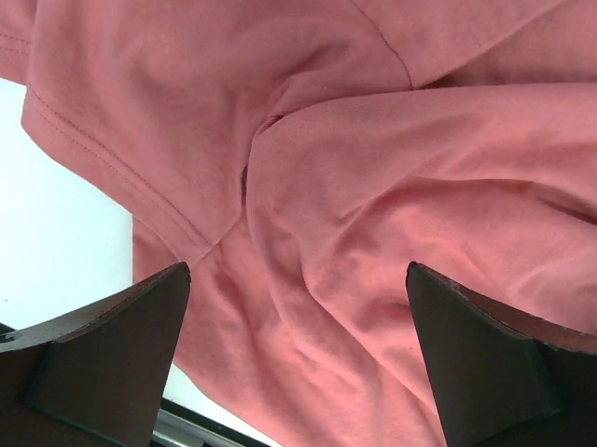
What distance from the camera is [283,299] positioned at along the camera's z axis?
219 mm

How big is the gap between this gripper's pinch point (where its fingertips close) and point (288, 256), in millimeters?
65

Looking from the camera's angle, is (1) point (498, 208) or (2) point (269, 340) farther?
(2) point (269, 340)

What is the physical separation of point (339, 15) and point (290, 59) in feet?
0.094

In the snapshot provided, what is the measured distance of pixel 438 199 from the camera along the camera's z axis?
19.3 cm

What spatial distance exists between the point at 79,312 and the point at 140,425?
1.51 inches

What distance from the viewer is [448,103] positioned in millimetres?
174

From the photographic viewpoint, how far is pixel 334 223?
0.204 m

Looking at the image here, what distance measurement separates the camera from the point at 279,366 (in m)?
0.232

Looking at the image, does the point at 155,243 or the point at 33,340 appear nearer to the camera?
the point at 33,340

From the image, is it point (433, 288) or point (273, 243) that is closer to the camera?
point (433, 288)

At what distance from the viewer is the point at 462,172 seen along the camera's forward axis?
18.6 centimetres

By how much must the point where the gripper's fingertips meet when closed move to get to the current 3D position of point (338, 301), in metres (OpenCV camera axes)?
(0.024, 0.026, 0.070)

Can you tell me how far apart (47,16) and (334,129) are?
15.0cm

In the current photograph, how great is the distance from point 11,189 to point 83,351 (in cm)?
19.6

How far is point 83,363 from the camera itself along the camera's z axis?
0.077 metres

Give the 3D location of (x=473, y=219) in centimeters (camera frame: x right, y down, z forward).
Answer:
(9.3, -0.5, 19.6)

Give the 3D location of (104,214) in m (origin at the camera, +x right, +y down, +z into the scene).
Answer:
(-0.117, -0.009, 0.217)

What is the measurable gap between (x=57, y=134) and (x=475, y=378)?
22.6cm

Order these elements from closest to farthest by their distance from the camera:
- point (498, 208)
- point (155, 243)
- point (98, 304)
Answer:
point (98, 304) → point (498, 208) → point (155, 243)

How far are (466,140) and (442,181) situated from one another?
0.075 feet

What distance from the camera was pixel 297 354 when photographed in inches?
9.18

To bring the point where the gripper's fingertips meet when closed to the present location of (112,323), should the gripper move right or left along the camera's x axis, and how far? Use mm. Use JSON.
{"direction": "left", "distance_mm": 45}

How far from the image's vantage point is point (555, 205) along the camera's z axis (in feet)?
0.617

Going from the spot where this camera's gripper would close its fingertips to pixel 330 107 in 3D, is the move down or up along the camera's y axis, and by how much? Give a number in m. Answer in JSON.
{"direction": "up", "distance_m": 0.077}

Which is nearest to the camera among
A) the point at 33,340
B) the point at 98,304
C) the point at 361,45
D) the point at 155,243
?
the point at 33,340

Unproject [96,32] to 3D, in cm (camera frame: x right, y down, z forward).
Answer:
(-10.0, -9.7, 17.7)
